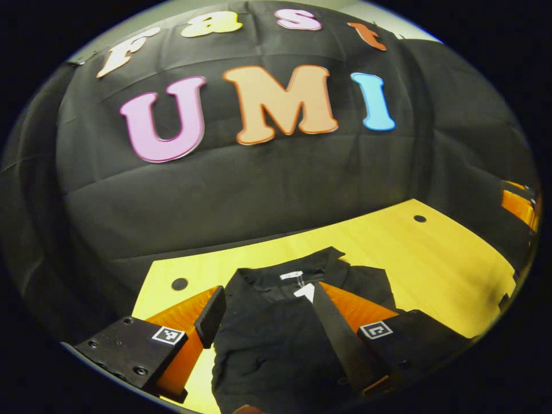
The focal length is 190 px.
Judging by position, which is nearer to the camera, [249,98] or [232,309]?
[232,309]

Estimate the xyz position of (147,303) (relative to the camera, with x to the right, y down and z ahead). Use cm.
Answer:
(-32.5, 28.3, 31.5)

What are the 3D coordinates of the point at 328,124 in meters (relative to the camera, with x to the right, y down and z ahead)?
(0.171, -0.298, 0.511)

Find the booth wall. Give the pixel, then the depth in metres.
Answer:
(253, 190), 0.559 metres

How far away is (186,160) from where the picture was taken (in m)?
0.475

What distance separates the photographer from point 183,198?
513mm

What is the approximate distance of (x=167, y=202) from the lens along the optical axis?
0.505 metres

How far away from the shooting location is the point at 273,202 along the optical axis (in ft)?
1.929

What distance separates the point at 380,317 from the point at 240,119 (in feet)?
1.797

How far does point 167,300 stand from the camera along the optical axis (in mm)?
334

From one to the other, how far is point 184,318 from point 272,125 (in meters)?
0.534

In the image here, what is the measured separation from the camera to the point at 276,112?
1.522 ft

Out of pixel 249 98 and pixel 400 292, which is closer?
pixel 400 292

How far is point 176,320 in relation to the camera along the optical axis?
74 mm

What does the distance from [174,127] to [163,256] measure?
1.659 ft

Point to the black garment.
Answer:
(272,351)

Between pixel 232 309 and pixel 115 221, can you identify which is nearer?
pixel 232 309

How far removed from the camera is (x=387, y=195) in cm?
64.9

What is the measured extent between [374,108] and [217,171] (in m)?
0.605
